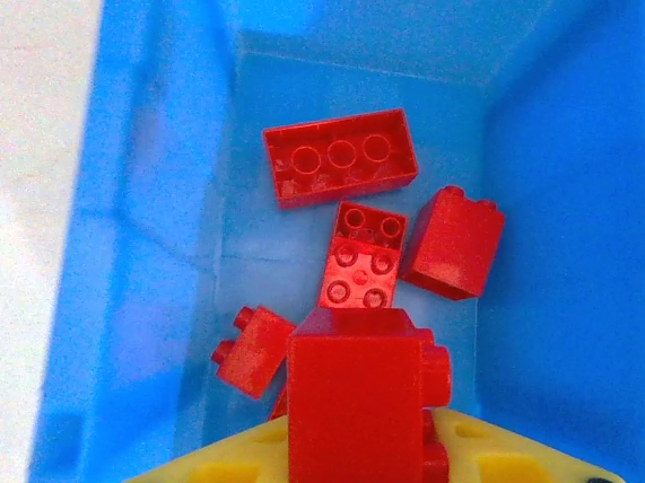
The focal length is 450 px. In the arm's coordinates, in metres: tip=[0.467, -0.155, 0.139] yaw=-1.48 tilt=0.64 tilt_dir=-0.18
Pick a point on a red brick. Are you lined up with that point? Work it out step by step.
Red brick: at (359, 418)
Going straight down, the gripper lands at: (369, 435)
Gap right in the image ≈ -0.007 m
Gap up in the image ≈ 0.009 m
Image right, in the arm's axes = (cos(yaw), sin(yaw)) = (cos(-1.48), sin(-1.48)) = (0.091, -0.996)
Image up, in the arm's axes = (-sin(yaw), cos(yaw)) = (0.996, 0.091)
Move = gap right × image right + gap up × image up = -0.007 × (0.091, -0.996) + 0.009 × (0.996, 0.091) = (0.008, 0.008) m
Target = tip + move = (0.467, -0.155) + (0.008, 0.008) = (0.475, -0.147) m
Distance to move = √(0.008² + 0.008²) = 0.011 m
Lined up (within 0.02 m)? 0.011 < 0.02, so yes
